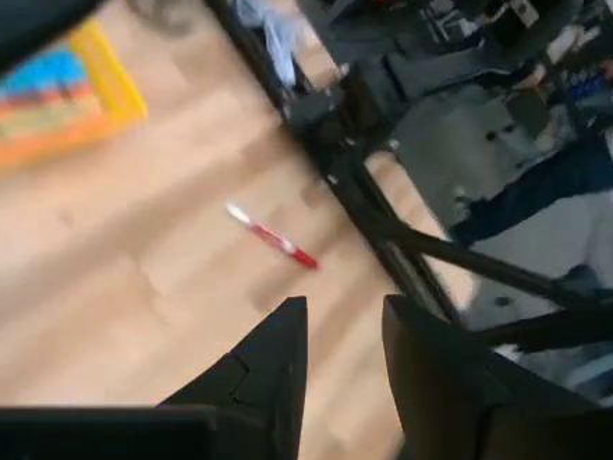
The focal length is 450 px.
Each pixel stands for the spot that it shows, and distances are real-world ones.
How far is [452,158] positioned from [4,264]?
108.97 inches

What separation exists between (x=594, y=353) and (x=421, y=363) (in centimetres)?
214.7

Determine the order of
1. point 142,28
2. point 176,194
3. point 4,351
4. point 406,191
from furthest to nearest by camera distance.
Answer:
point 406,191 > point 142,28 > point 176,194 > point 4,351

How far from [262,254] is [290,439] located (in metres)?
0.447

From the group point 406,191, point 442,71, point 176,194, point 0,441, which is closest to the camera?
point 0,441

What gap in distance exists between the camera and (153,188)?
46.0cm

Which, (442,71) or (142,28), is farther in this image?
(442,71)

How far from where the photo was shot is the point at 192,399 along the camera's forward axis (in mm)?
60

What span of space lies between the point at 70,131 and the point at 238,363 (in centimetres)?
40.4

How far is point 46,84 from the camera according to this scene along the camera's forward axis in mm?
397

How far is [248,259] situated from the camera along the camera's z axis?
1.654 feet

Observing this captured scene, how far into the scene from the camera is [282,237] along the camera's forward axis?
548 millimetres

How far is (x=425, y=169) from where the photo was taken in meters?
2.549

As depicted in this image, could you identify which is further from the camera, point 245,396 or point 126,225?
point 126,225

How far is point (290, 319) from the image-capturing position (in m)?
0.089

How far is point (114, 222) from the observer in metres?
0.422

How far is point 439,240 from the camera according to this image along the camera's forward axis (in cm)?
59.5

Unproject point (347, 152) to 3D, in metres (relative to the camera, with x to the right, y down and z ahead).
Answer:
(0.056, -0.105, 0.620)

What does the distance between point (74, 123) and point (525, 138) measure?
142.05 inches

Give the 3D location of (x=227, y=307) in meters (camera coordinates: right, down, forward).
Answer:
(-0.082, 0.080, 0.466)

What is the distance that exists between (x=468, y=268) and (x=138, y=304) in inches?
15.59

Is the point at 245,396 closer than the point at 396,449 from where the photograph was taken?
Yes

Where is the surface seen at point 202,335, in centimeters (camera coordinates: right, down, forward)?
(-10.1, 10.2, 43.7)
